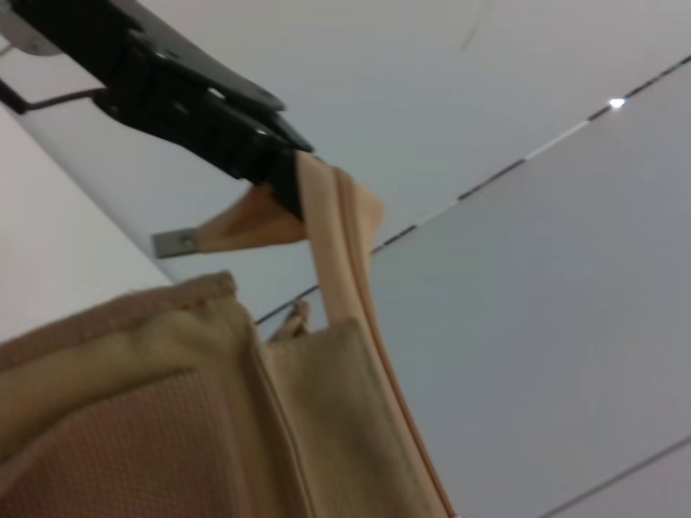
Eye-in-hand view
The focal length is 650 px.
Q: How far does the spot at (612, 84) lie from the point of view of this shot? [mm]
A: Around 699 millimetres.
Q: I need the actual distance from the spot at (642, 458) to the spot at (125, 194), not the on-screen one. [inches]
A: Around 21.4 inches.
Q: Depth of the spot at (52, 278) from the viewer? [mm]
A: Around 518 millimetres.
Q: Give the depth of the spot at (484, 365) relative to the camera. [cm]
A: Around 57.4 centimetres.
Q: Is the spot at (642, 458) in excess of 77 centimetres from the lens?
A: No.
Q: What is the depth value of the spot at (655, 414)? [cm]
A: Around 48.6 centimetres.
